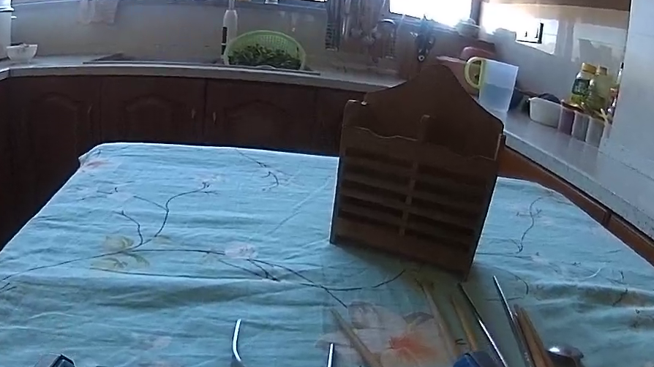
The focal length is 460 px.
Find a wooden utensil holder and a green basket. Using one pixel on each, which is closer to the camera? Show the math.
Wooden utensil holder: at (414, 180), depth ≈ 41.1 cm
Green basket: at (264, 52), depth ≈ 172.4 cm
Comparison: 41.1 < 172.4
Answer: wooden utensil holder
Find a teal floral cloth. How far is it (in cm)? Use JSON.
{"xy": [151, 238], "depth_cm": 43.4}
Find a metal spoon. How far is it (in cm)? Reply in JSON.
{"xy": [568, 355], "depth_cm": 28.9}
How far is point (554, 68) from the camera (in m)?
1.36
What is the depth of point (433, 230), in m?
0.42
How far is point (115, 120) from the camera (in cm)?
147.5
